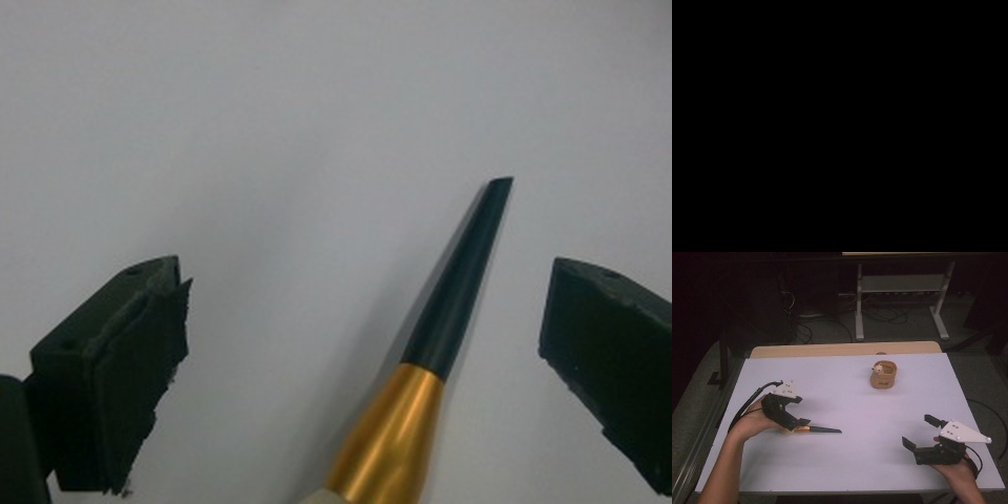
[request] Estimate how far from the lens the brush at pixel x=439, y=326 is.
[reply] About 15.9 cm
[request] Range to the spot at pixel x=36, y=395?
[reply] About 6.2 cm
[request] How far does the camera sit from the spot at pixel x=517, y=202?
[reply] About 20.1 cm
